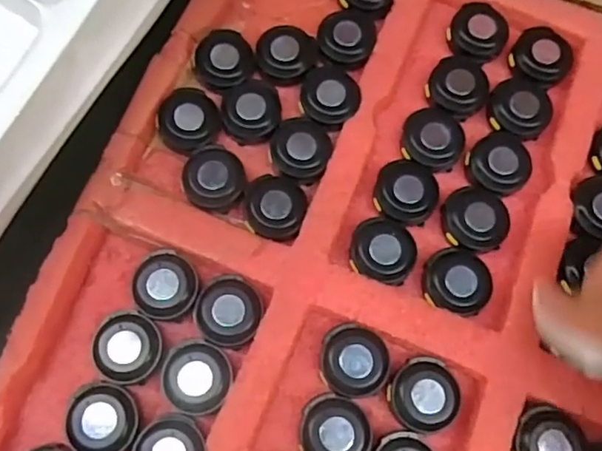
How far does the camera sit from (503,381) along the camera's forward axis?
0.249m

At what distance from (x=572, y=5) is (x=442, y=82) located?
0.081 meters

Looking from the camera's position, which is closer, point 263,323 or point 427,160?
point 263,323

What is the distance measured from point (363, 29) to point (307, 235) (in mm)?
113

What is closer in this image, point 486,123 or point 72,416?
point 72,416

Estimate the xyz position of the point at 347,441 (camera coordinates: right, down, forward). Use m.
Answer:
(0.019, 0.088, 0.237)

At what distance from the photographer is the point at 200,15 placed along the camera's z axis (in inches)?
11.56

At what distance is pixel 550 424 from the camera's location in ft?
0.811

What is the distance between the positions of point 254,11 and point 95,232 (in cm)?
14.2

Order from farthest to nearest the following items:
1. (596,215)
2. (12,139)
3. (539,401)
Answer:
(596,215), (539,401), (12,139)

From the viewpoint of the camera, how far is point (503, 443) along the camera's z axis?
24.2 centimetres

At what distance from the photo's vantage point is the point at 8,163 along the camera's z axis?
0.226 m

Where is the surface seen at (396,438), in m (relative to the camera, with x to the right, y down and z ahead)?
(0.039, 0.088, 0.242)

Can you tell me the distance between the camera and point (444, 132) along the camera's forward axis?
0.922ft

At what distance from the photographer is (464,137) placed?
28.5 cm

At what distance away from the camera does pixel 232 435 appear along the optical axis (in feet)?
0.775

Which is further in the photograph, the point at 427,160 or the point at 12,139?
the point at 427,160

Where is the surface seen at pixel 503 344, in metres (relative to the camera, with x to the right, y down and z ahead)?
(0.087, 0.051, 0.253)

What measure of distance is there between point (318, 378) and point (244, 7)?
0.192 meters

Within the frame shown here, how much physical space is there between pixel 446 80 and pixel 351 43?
5.1cm

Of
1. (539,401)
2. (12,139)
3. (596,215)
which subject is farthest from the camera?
(596,215)

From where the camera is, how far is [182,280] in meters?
0.254

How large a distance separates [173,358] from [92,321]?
0.143ft
